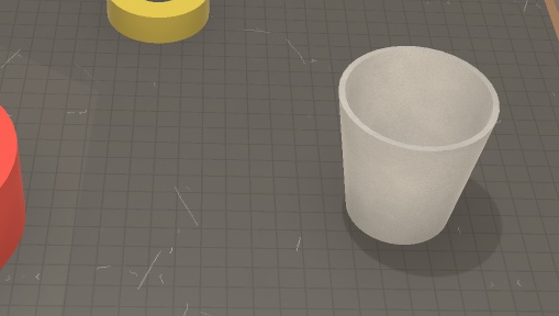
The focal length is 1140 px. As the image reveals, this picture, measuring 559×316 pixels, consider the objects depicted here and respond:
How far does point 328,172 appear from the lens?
612 mm

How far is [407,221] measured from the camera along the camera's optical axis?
56.1 cm

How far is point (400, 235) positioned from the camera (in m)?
0.57

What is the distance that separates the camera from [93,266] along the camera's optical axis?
1.818 ft

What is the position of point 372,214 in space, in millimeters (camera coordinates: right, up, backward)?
(46, -28, -566)

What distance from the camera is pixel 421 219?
562mm

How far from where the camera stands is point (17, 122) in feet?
2.05

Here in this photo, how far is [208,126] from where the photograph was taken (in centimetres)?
63.2

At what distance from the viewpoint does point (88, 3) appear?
707 mm

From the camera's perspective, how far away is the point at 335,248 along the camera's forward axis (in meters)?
0.57
